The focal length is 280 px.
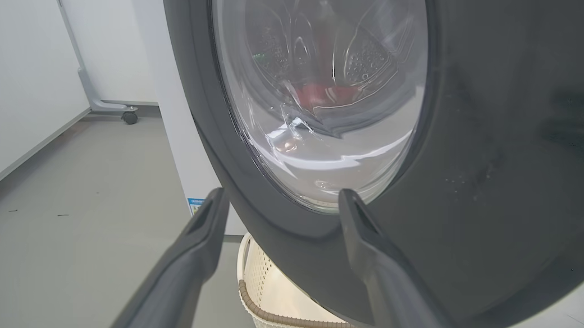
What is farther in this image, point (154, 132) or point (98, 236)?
point (154, 132)

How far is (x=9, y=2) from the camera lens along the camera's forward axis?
0.721 meters

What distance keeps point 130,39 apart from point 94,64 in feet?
0.653

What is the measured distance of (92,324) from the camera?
1.512 feet

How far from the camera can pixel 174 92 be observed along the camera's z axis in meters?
0.421

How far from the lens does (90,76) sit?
3.454ft

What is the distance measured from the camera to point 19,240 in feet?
1.993

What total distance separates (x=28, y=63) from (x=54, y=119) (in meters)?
0.196

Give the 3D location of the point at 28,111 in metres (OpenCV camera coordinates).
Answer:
(-0.814, -0.163, 0.811)

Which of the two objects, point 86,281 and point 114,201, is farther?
point 114,201

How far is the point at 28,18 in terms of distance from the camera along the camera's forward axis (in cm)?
78.7

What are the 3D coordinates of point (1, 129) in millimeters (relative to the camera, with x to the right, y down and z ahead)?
(-811, -99, 722)

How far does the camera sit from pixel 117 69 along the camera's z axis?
3.380ft

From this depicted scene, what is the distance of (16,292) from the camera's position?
501mm

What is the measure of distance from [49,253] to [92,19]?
0.798m

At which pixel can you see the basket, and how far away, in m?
(288, 319), 0.347 m

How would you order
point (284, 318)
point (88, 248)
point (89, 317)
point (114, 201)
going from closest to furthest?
point (284, 318)
point (89, 317)
point (88, 248)
point (114, 201)

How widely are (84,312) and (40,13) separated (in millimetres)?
933
